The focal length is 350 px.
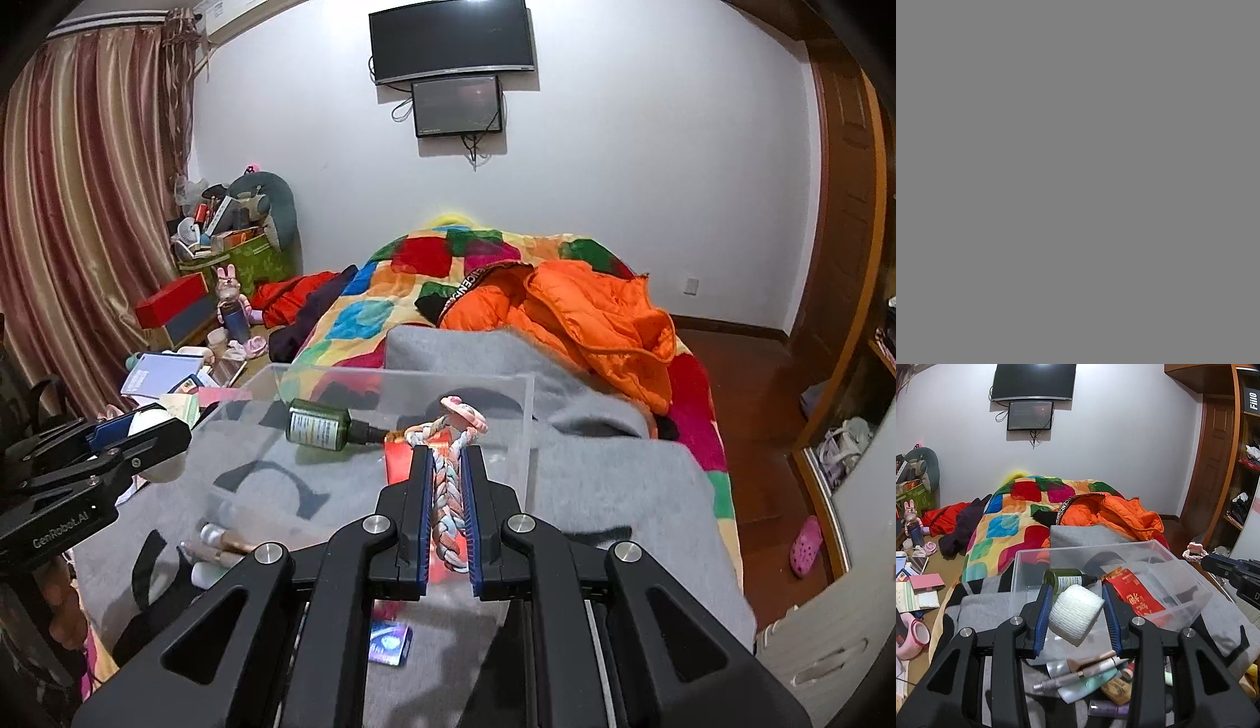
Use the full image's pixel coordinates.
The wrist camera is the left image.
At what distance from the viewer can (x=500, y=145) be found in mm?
1346

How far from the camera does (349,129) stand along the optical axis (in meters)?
1.399

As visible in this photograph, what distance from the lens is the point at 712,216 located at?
1241 mm

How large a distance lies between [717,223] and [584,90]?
962 mm

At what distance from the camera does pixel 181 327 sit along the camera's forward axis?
986 mm

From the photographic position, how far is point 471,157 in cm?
141.3

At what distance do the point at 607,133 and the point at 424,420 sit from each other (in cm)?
164.4

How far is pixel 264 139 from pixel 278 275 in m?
0.840

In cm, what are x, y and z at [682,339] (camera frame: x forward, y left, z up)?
(155.8, -132.8, 17.5)

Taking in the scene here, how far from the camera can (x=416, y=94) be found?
1194 millimetres

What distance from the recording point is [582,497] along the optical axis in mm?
236

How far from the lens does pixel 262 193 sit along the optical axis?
5.053 ft

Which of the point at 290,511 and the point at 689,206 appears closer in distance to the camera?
the point at 290,511

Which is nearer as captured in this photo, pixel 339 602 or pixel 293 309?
pixel 339 602

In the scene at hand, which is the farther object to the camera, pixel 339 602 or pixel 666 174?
pixel 666 174

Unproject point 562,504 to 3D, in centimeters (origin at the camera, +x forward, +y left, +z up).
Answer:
(23.3, -9.0, -9.9)

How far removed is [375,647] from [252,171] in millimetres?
2214

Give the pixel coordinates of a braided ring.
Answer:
[449,494]
